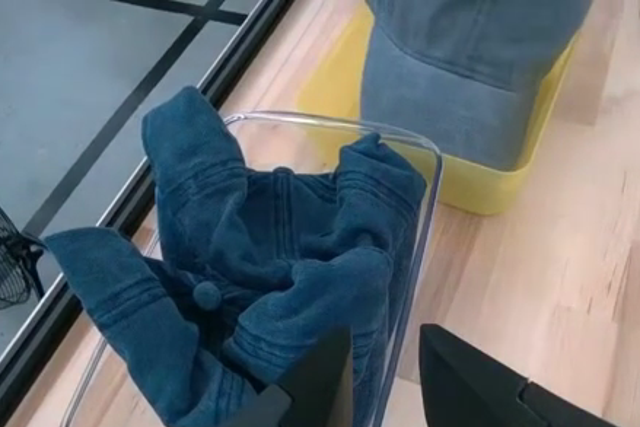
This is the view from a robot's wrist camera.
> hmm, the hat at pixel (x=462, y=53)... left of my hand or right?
Right
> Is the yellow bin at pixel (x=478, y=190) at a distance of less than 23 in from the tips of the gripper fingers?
Yes
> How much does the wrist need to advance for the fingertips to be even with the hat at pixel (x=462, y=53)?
27.9 cm
